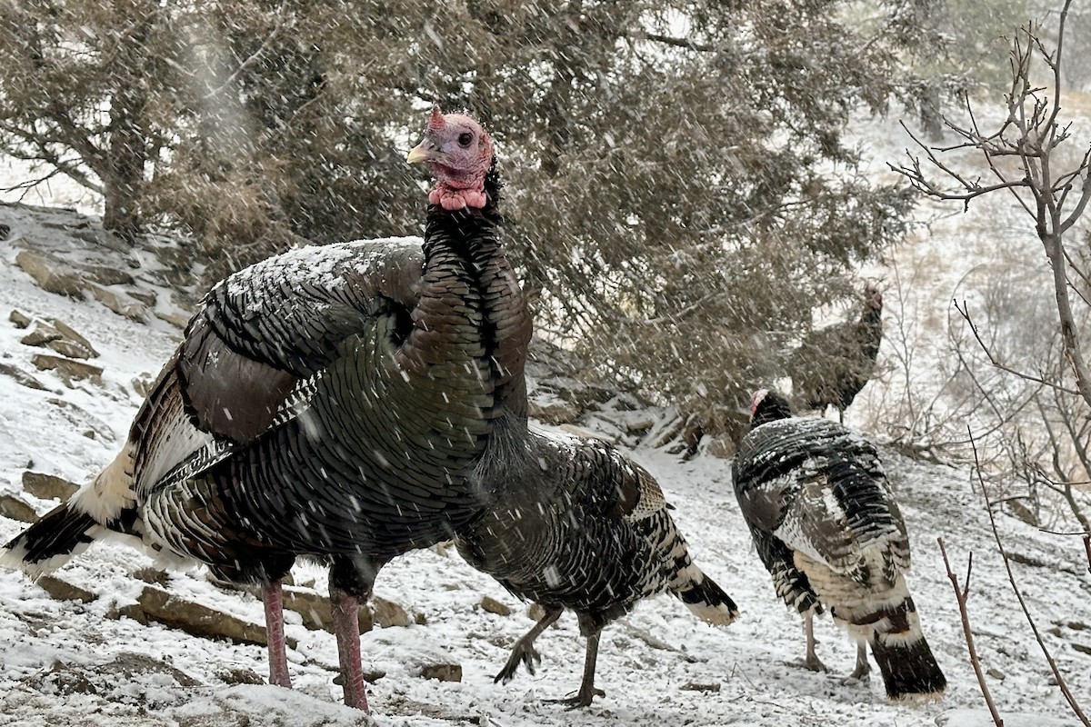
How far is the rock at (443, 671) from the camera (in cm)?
437.1
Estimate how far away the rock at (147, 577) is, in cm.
417.6
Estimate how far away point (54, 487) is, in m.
4.648
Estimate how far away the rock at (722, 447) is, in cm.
988.3
